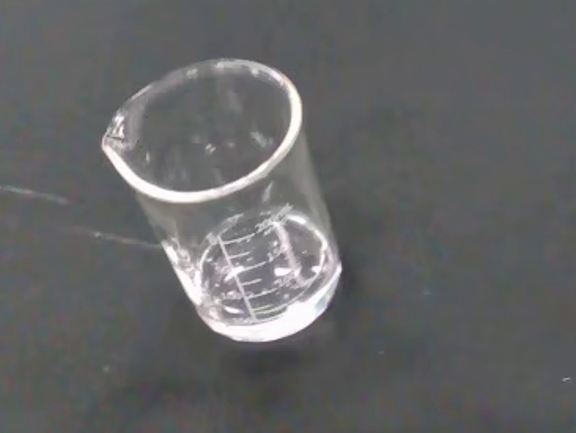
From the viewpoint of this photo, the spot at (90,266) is 0.430 m away.
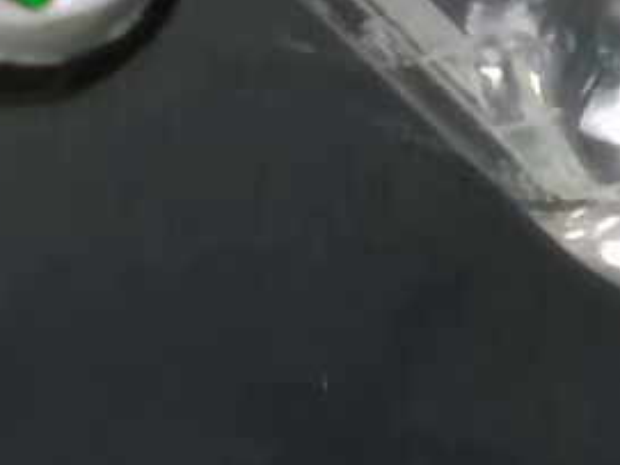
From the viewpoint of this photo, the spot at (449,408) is 0.256 m away.
